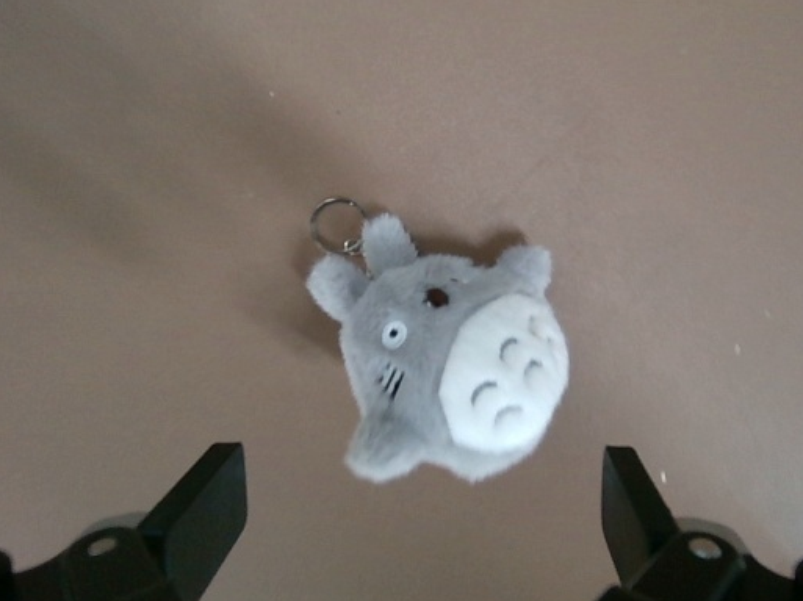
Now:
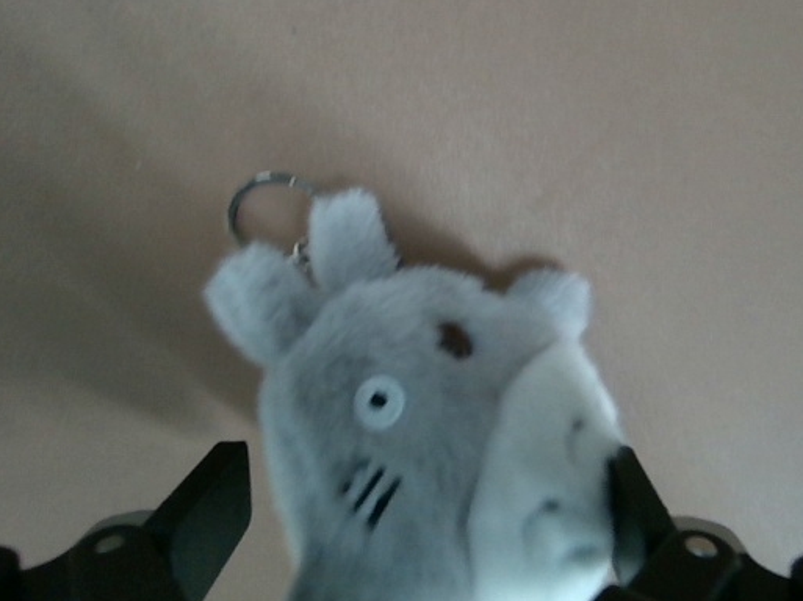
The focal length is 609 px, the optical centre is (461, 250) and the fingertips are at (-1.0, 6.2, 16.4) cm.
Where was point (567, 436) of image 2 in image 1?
[501, 346]
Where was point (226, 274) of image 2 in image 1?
[315, 273]
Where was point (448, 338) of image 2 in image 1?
[430, 297]
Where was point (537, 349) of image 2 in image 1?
[489, 299]
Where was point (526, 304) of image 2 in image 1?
[503, 270]
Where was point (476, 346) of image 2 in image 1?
[449, 300]
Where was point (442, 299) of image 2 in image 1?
[434, 275]
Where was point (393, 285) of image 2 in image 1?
[406, 269]
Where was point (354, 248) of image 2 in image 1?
[387, 249]
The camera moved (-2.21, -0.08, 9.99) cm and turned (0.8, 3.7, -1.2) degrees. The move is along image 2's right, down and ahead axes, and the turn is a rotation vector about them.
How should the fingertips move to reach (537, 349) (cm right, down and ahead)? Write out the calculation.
Same point in image 1: (489, 299)
Lens distortion: small
Without the rotation = (489, 299) rotated by (-0.8, -3.7, 1.2) degrees = (449, 308)
Shift in x = 449 - 537 = -88 px
Pixels from centre = 449 - 461 = -12 px
Depth = (focal length * move right - pixels from centre * move ahead) / shift = (609 * (-2.21) - (-12) * 9.99) / (-88) = (-1345.89 - (-119.88)) / (-88) = -1226.01 / (-88) = 13.9 cm
Right of the camera = (x - centre x) * depth / focal length = (537 - 461) * 13.9 / 609 = 1.7 cm
Down from the camera = (y - centre y) * depth / focal length = (349 - 250) * 13.9 / 609 = 2.3 cm
Offset = (right, down, depth) - fingertips = (1.7, 2.3, 13.9) - (-1.0, 6.2, 16.4) = (2.7, -3.9, -2.5) cm
Between the fingers? no
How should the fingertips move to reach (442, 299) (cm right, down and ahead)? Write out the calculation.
Same point in image 1: (434, 275)
Lens distortion: small
Without the rotation = (434, 275) rotated by (-0.8, -3.7, 1.2) degrees = (394, 283)
Shift in x = 394 - 442 = -48 px
Pixels from centre = 394 - 461 = -67 px
Depth = (focal length * move right - pixels from centre * move ahead) / shift = (609 * (-2.21) - (-67) * 9.99) / (-48) = (-1345.89 - (-669.33)) / (-48) = -676.56 / (-48) = 14.1 cm
Right of the camera = (x - centre x) * depth / focal length = (442 - 461) * 14.1 / 609 = -0.4 cm
Down from the camera = (y - centre y) * depth / focal length = (299 - 250) * 14.1 / 609 = 1.1 cm
Offset = (right, down, depth) - fingertips = (-0.4, 1.1, 14.1) - (-1.0, 6.2, 16.4) = (0.6, -5.1, -2.3) cm
Between the fingers? no
